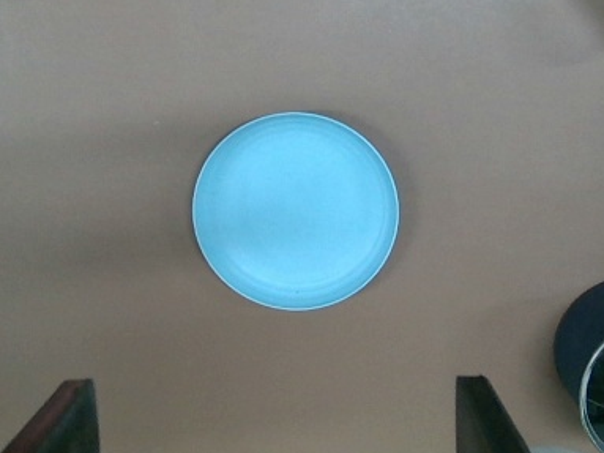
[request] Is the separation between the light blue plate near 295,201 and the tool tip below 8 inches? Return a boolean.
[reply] False
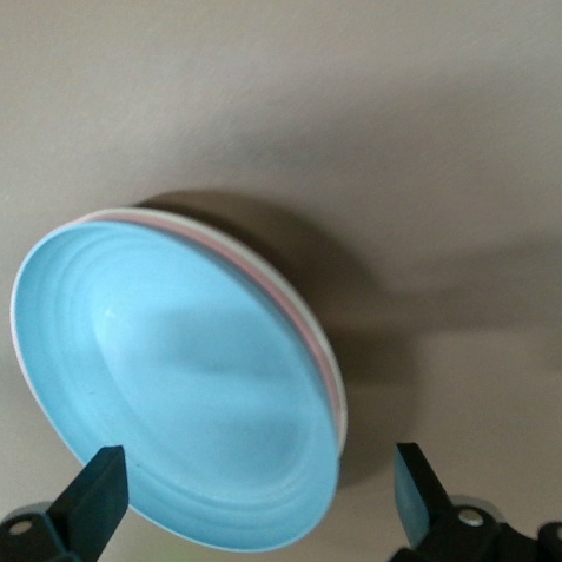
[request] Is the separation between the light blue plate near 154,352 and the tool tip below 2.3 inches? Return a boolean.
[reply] False
